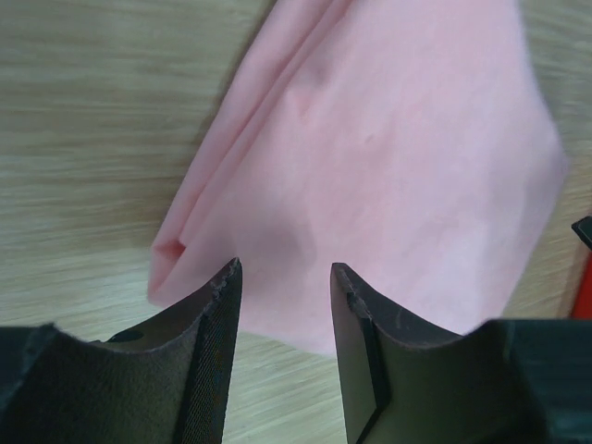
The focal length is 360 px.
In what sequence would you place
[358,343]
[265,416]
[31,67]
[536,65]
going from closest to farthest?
[358,343] < [31,67] < [265,416] < [536,65]

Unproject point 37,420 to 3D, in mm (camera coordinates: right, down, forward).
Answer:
(-24, 18, 33)

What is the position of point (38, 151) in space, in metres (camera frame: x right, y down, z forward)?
(-0.099, -0.028, 0.137)

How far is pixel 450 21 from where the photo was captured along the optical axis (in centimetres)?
17.9

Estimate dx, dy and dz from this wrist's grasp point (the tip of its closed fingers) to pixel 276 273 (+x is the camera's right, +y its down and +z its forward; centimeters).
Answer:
(-0.6, 0.5, 2.0)

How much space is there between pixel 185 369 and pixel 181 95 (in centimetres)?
12.6

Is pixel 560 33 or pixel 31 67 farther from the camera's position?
pixel 560 33

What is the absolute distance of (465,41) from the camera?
187mm

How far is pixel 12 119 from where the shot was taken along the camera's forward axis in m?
0.13

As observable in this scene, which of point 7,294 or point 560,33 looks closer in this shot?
point 7,294

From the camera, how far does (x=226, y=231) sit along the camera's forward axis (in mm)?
155

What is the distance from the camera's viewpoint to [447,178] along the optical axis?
217 millimetres

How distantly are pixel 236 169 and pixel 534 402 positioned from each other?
13.8cm

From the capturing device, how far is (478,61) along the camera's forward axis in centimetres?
19.6

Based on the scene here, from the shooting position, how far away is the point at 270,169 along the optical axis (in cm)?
15.7

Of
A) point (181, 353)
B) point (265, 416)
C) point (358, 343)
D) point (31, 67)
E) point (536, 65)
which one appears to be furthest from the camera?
point (536, 65)

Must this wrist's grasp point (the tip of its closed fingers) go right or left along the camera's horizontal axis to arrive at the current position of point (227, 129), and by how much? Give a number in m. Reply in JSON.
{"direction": "left", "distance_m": 0.028}

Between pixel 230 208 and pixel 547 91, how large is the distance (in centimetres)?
28.1

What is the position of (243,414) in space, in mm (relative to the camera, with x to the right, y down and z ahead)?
(-34, 121, 229)

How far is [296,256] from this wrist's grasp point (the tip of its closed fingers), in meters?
0.02

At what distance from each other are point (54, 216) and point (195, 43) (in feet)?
0.30

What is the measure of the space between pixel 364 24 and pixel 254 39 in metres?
0.05

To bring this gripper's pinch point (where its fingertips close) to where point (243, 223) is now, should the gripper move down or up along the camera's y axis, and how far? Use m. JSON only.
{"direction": "up", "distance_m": 0.018}

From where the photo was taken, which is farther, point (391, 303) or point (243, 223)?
point (243, 223)

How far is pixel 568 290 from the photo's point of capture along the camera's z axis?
0.43m

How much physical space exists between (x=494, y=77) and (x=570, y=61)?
5.57 inches

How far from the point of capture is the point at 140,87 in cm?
14.8
